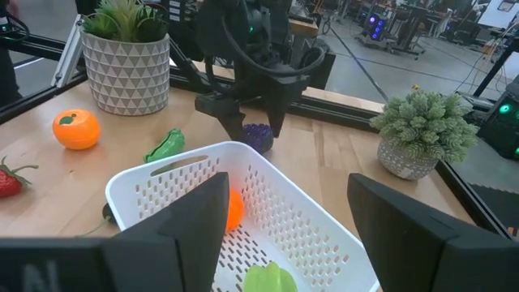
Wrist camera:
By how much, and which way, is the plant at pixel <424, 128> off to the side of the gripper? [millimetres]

241 millimetres to the right

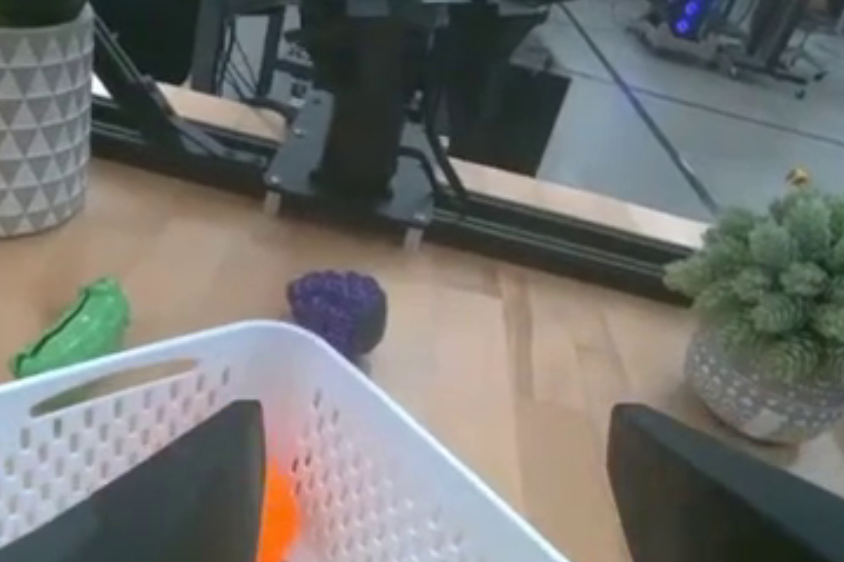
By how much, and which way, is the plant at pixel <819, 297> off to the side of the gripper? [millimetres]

238 millimetres to the right

